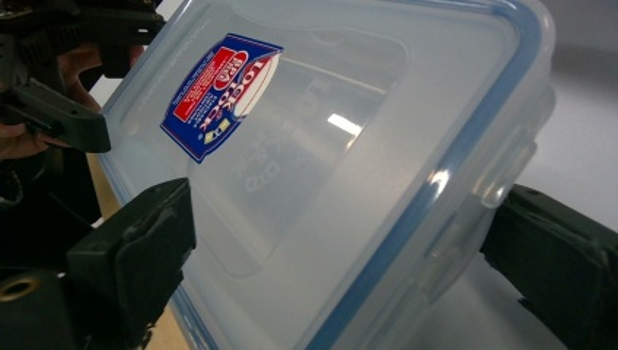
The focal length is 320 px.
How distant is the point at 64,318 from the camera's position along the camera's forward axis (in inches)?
2.07

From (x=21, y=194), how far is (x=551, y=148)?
492 mm

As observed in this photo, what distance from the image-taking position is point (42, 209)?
38.8cm

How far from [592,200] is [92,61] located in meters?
0.300

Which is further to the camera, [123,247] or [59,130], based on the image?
[59,130]

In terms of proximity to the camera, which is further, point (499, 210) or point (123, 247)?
point (499, 210)

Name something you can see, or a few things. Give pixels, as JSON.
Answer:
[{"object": "container", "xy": [328, 146]}, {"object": "lid latch", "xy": [502, 171]}]

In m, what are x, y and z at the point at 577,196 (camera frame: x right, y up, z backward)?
(0.094, -0.007, -0.109)

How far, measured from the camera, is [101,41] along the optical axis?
0.684 ft

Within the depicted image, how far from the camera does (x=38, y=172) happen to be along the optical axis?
365 millimetres

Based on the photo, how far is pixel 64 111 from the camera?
158mm

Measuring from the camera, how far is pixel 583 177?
0.362ft

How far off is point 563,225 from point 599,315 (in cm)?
1.8

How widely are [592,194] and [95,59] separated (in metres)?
0.298

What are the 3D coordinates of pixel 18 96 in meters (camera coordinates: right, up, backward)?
(-0.147, 0.040, -0.160)

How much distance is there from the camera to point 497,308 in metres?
0.109

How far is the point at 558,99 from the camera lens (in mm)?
124

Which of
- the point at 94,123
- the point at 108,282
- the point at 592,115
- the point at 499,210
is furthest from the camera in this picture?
the point at 94,123
